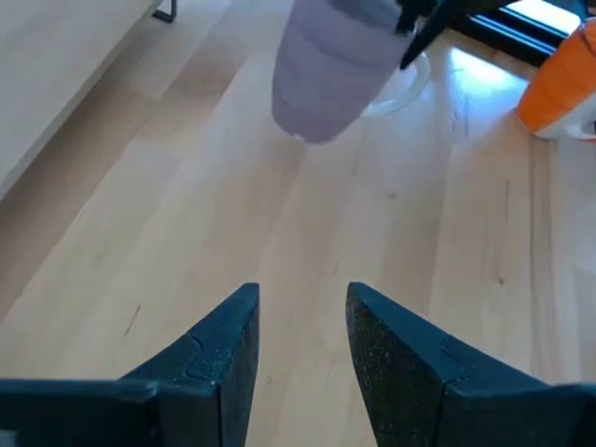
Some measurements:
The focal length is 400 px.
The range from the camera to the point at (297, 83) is 11.4 inches.
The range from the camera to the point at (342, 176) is 14.8 inches.
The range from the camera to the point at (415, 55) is 11.0 inches.
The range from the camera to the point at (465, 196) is 16.2 inches.
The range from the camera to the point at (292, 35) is 10.7 inches.
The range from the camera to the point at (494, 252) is 15.2 inches.
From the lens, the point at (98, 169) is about 12.1 inches away.
